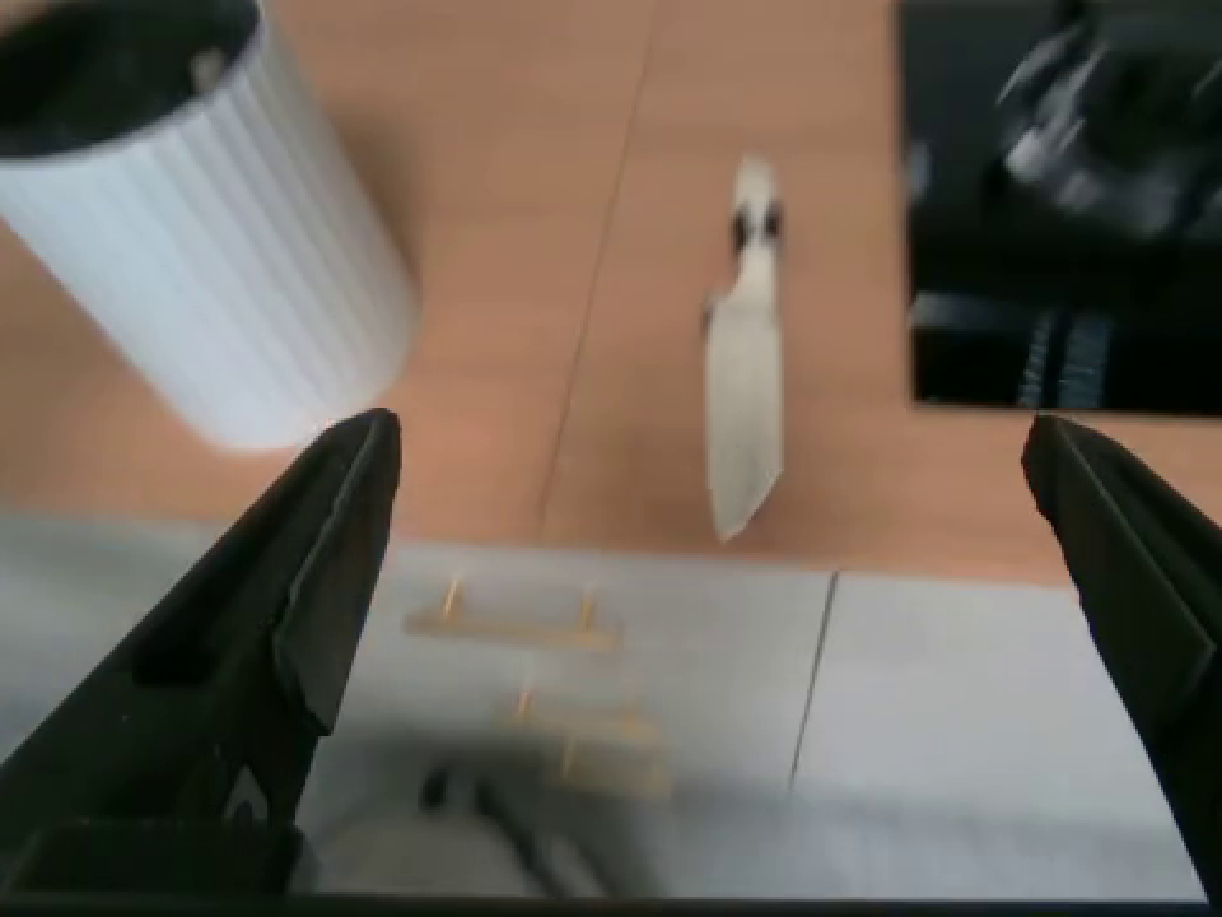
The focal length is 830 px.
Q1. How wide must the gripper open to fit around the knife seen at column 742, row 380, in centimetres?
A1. about 4.4 centimetres

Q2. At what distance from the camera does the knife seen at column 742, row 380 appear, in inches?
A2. about 18.0 inches

